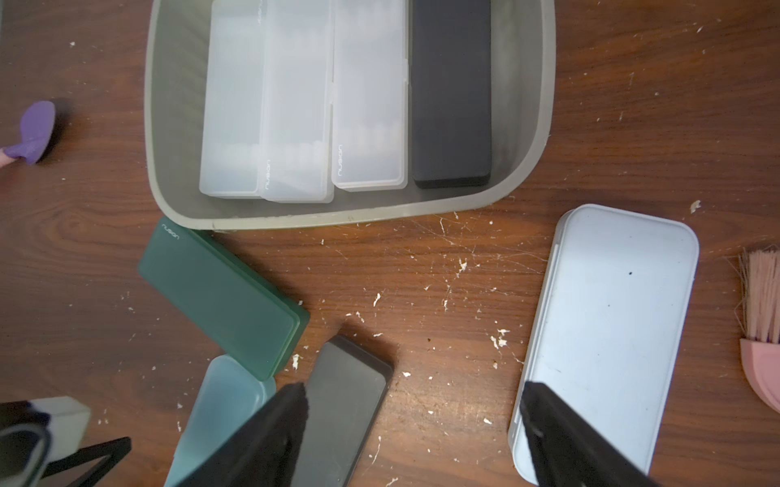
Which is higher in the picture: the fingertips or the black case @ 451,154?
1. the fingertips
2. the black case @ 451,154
2

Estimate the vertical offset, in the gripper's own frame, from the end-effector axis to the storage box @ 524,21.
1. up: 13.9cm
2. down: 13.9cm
1

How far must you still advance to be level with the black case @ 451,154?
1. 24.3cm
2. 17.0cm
2

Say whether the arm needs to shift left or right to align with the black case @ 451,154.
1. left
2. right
2

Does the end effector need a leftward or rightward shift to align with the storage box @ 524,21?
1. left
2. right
2

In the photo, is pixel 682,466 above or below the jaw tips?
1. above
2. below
2

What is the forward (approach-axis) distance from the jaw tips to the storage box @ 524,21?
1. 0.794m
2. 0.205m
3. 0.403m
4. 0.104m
2

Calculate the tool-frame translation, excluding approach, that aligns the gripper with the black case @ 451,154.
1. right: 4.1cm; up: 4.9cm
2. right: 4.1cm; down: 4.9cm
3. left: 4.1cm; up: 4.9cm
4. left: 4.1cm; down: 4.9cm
1

